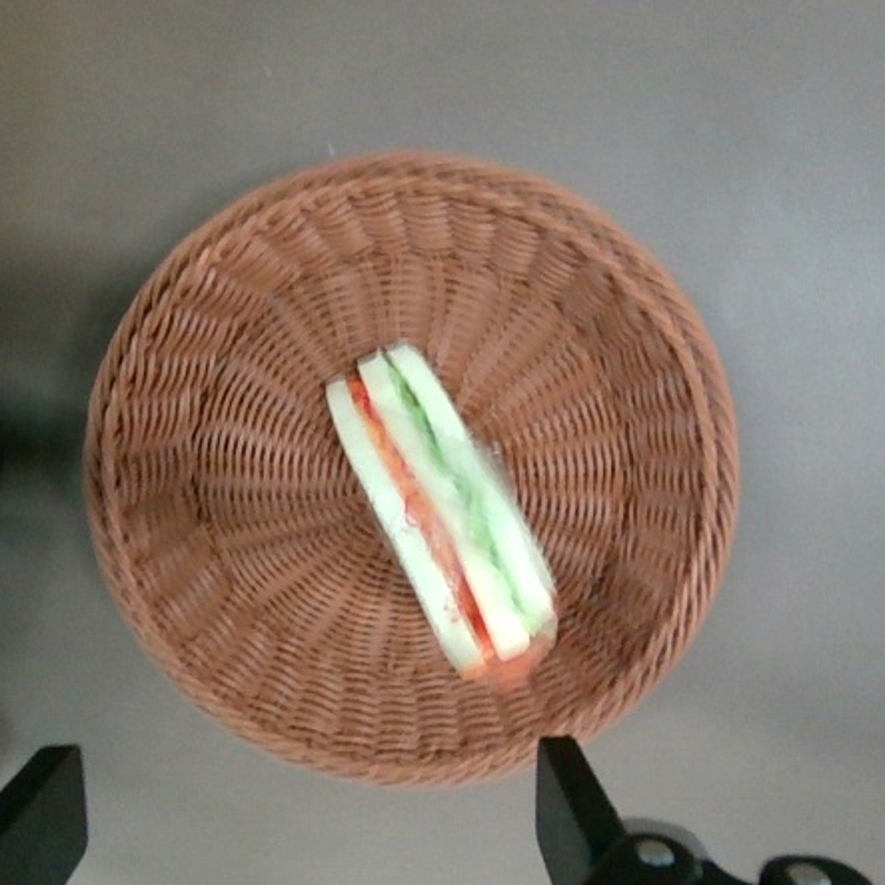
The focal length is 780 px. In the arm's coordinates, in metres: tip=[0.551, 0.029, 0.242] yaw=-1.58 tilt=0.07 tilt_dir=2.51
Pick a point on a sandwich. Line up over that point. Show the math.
Sandwich: at (448, 514)
Going straight down, the gripper lands at: (403, 539)
Gap right in the picture ≈ 0.018 m
Gap up in the picture ≈ 0.009 m
Picture right, in the arm's axes = (cos(yaw), sin(yaw)) = (cos(-1.58), sin(-1.58)) = (-0.009, -1.000)
Picture up, in the arm's axes = (-sin(yaw), cos(yaw)) = (1.000, -0.009)
Move = gap right × picture right + gap up × picture up = 0.018 × (-0.009, -1.000) + 0.009 × (1.000, -0.009) = (0.009, -0.018) m
New position = tip + move = (0.551, 0.029) + (0.009, -0.018) = (0.560, 0.011) m
Distance to move = √(0.009² + (-0.018)²) = 0.02012 m
Lined up to begin with (within 0.02 m)? 0.02012 ≥ 0.02, so no
